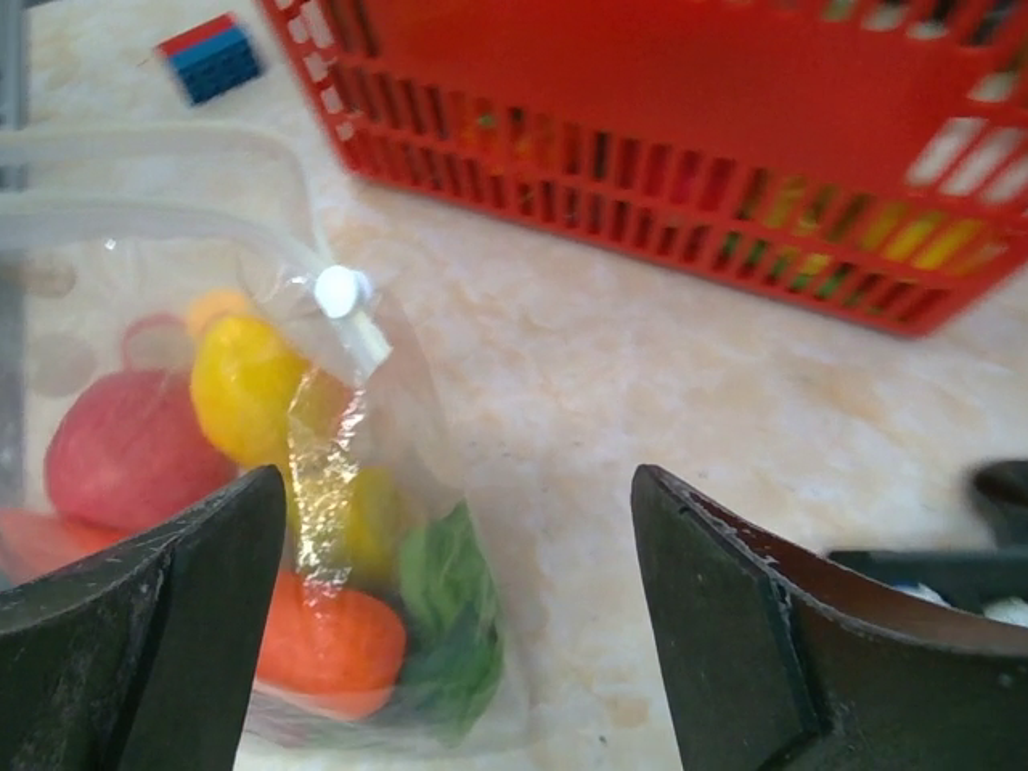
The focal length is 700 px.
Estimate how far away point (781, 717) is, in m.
0.079
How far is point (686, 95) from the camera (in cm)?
29.7
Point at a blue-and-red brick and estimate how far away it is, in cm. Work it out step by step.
Location: (209, 57)
Edges: (174, 77), (249, 40)
Apparent span = √((249 − 174)² + (77 − 40)²) = 84 px
Real span ≈ 6.1 cm
Depth = focal length × real span ÷ apparent span = 700 × 6.1 ÷ 84 = 50.8 cm
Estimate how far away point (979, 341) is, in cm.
39.1
